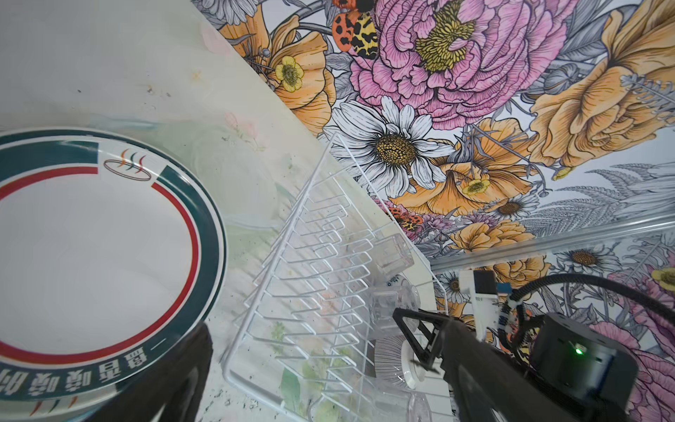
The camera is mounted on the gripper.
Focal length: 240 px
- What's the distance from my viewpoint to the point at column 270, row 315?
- 320 millimetres, roughly.
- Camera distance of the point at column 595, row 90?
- It's roughly 438 millimetres from the lens.
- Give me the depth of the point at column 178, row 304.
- The camera is 218 millimetres from the point at column 178, row 304.
